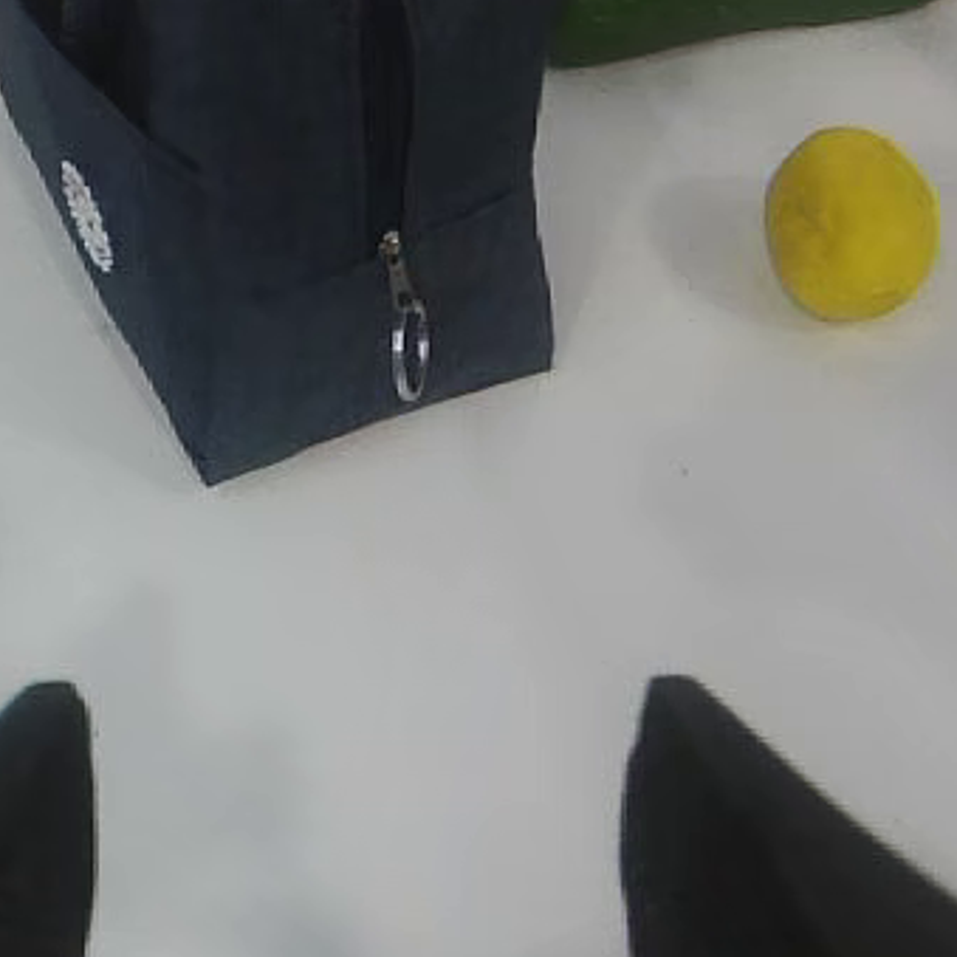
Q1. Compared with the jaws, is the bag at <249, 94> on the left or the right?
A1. left

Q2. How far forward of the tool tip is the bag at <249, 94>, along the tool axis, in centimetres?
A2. 21

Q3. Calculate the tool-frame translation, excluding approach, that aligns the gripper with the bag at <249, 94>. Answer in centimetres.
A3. left by 2, up by 3

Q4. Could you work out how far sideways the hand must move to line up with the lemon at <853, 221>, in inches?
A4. right by 6

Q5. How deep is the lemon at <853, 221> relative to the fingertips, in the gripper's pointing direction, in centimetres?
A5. 32

